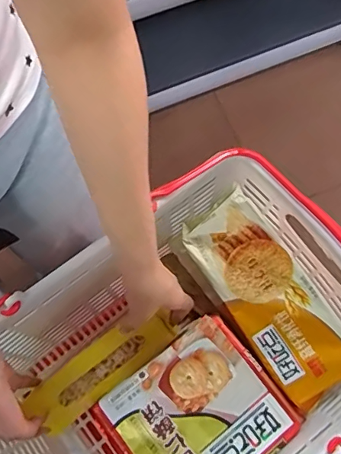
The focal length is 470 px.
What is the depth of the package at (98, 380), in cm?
54.0
